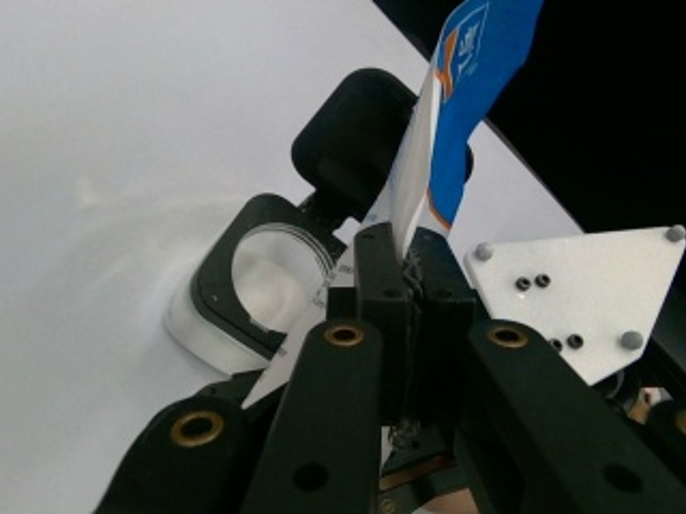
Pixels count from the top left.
Query: How far does the surface at (599, 493) lie from the point of view of this shot, in centimetres?
Result: 4.6 cm
Query: Work out whether the pouch at (446, 118) or the surface at (153, 185) is the more distant one.
Result: the surface at (153, 185)
Query: Depth reading at the surface at (376, 189), in centimetres?
Result: 23.3 cm
Query: Looking at this photo, what's the depth of the surface at (588, 315), in centimetres?
Result: 14.1 cm
